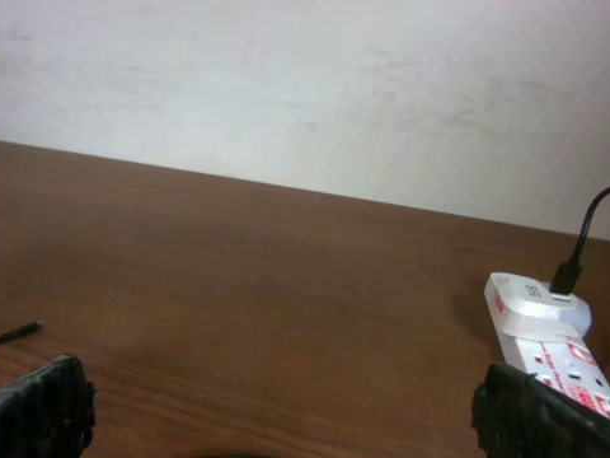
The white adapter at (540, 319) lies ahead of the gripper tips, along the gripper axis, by 7.7 in.
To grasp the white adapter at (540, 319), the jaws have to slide right.
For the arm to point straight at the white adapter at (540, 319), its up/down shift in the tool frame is 5.2 in down.
